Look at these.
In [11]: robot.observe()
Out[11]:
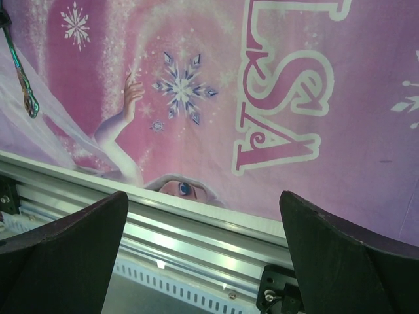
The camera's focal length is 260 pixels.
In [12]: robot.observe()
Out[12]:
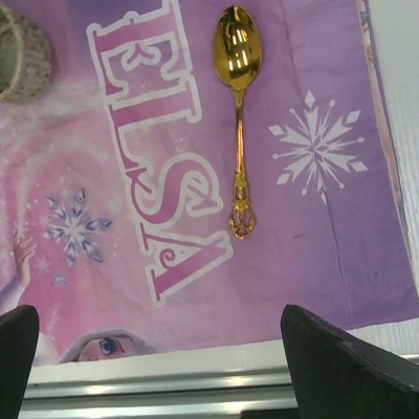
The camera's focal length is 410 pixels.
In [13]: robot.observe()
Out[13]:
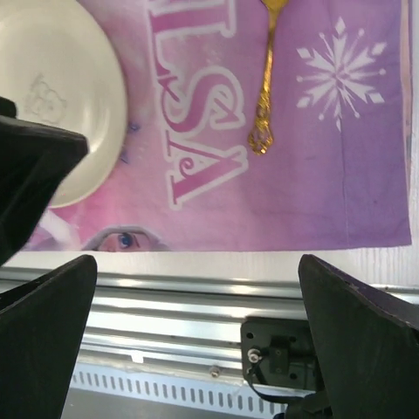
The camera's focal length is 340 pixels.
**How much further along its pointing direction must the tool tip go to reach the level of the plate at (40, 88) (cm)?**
22.0 cm

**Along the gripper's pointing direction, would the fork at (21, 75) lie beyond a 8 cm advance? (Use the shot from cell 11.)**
yes

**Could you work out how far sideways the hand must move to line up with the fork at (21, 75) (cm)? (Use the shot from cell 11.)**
left 22.9 cm

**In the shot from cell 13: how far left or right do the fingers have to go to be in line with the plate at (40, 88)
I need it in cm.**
left 15.3 cm

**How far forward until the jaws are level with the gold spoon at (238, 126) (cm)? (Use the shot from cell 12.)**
18.8 cm

